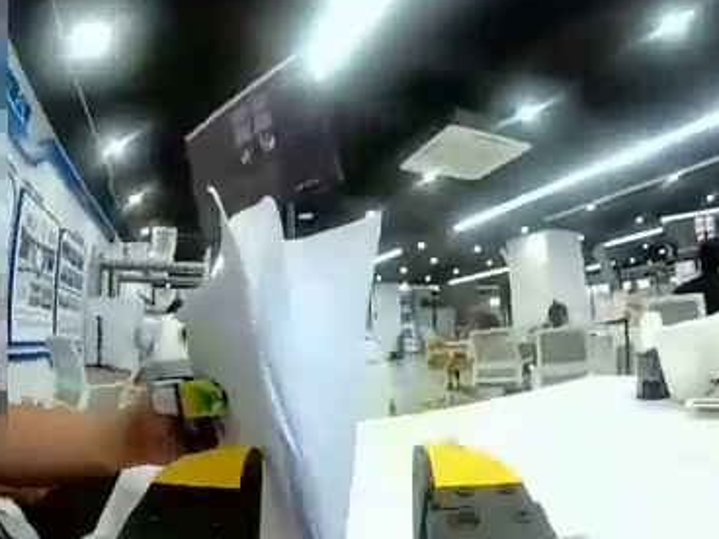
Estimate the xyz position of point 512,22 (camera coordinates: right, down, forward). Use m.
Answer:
(1.063, -1.660, 2.278)

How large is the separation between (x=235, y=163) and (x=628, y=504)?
1.116 meters

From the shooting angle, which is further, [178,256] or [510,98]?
[178,256]

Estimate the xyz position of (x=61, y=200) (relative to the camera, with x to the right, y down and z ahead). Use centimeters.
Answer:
(-269.9, -63.0, 298.6)

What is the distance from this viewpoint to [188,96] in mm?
2899

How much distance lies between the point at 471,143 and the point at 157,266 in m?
3.777

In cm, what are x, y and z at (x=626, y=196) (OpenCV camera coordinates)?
(374.1, -100.0, 480.6)

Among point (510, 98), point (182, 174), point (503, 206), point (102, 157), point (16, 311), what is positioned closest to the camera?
point (16, 311)

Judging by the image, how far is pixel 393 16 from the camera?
228.6 centimetres

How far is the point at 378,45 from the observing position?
2.556 meters

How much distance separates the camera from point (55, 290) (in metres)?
2.873

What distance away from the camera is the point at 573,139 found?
11.897 ft

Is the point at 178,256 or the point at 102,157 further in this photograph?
the point at 178,256

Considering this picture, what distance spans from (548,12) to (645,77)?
48.80 inches

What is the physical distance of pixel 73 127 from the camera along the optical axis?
2.931m

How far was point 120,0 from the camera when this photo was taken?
6.011 ft

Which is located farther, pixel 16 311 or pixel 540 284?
pixel 540 284

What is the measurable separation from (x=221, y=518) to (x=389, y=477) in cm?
44.6

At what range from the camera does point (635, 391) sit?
0.755 m

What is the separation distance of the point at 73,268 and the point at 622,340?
5266 mm

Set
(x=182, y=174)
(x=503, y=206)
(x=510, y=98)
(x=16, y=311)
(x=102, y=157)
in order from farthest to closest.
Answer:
(x=503, y=206)
(x=182, y=174)
(x=102, y=157)
(x=510, y=98)
(x=16, y=311)

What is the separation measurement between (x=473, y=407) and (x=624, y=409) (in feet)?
1.118

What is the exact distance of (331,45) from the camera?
2229 millimetres
